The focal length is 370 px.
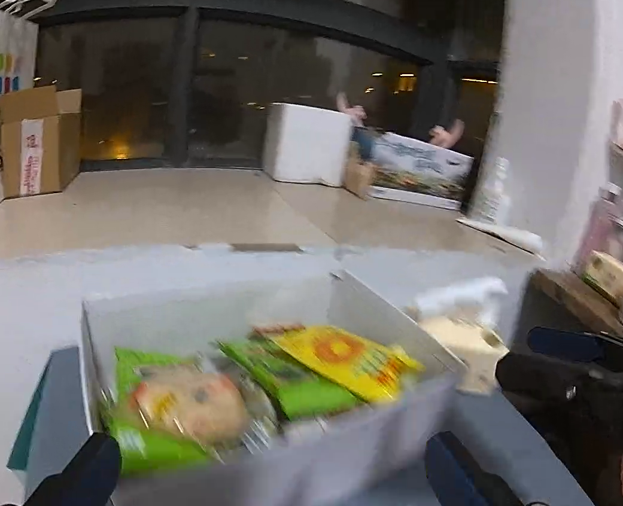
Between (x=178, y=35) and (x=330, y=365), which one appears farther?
(x=178, y=35)

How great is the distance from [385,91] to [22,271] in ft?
3.360

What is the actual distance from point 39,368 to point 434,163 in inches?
35.50

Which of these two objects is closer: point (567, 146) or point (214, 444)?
point (214, 444)

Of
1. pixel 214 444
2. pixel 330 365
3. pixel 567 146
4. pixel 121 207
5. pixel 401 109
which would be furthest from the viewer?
pixel 401 109

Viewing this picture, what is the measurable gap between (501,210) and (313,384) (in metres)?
0.736

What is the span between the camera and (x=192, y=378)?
24.3 centimetres

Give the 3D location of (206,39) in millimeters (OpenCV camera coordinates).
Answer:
(-242, -559, 797)

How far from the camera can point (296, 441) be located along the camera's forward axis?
18.4 centimetres

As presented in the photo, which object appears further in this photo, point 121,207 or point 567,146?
point 567,146

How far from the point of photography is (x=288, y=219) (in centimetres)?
56.4

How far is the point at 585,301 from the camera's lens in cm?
57.2

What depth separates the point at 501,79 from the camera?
80.4cm

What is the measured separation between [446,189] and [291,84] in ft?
1.595

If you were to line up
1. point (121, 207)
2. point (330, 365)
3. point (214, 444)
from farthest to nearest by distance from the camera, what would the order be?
point (121, 207)
point (330, 365)
point (214, 444)

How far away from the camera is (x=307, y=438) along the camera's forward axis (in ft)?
0.617

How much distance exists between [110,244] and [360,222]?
15.51 inches

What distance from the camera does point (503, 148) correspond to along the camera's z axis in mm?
823

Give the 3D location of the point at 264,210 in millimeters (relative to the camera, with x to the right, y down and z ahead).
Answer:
(-75, -69, 589)

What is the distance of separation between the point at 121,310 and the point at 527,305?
0.788 metres

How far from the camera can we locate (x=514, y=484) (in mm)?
298

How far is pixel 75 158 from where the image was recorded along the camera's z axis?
68.5 centimetres

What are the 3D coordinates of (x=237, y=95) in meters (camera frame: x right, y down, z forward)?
(-0.179, -0.418, 0.886)
